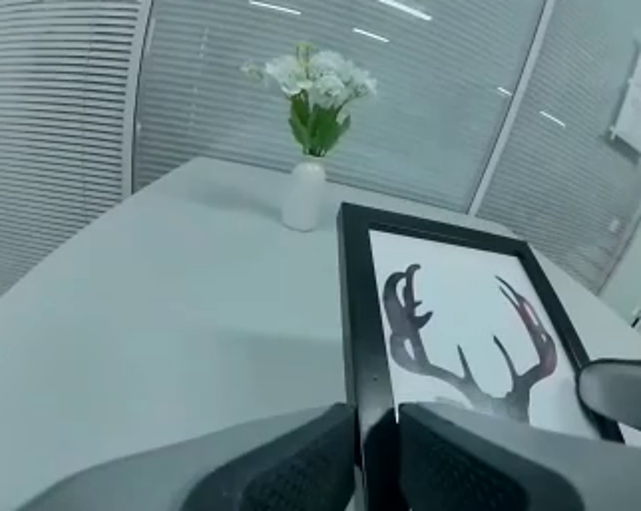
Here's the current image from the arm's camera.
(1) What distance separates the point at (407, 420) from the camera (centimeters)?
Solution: About 9.5 cm
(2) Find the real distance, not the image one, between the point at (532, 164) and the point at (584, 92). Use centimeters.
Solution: About 35.8 cm
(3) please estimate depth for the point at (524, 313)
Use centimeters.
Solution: About 14.8 cm
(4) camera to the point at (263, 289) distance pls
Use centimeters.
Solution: About 34.8 cm
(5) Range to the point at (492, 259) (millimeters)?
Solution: About 173 mm
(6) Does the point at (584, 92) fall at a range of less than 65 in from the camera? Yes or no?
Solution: Yes
